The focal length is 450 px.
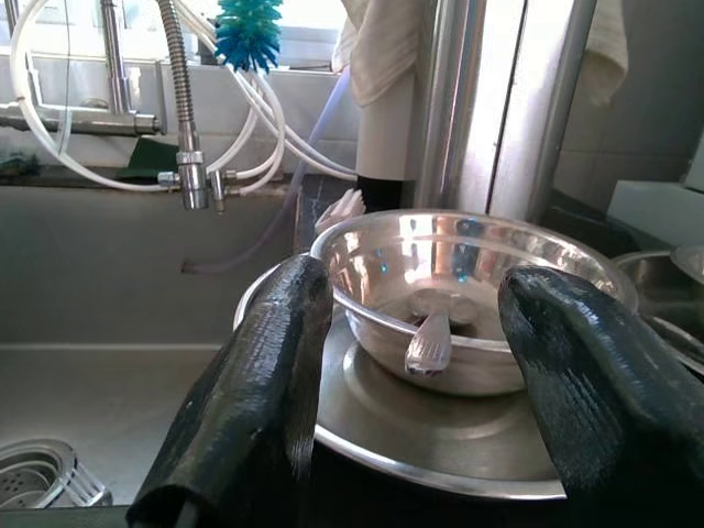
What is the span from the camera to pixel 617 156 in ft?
1.94

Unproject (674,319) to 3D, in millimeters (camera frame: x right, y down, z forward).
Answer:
(179, 36, 244)

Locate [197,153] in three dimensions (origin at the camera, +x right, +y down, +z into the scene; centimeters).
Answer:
(-14.0, -9.2, 39.7)

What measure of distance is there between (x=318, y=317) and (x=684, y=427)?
0.177 feet

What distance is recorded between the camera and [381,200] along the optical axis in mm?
441

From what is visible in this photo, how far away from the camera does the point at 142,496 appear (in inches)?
2.06

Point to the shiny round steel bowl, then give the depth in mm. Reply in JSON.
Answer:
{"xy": [473, 274], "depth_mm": 235}

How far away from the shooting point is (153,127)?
50.1cm

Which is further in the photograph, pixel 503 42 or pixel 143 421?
pixel 143 421

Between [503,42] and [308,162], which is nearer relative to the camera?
[503,42]

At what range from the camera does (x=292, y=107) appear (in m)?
0.53

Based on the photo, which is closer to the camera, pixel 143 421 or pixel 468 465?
pixel 468 465

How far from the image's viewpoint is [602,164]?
59.5 centimetres

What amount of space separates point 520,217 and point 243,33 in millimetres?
277

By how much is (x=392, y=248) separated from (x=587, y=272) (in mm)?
93

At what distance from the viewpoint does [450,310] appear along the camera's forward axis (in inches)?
8.59

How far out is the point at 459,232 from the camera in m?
0.24

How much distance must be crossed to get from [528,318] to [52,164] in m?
0.59
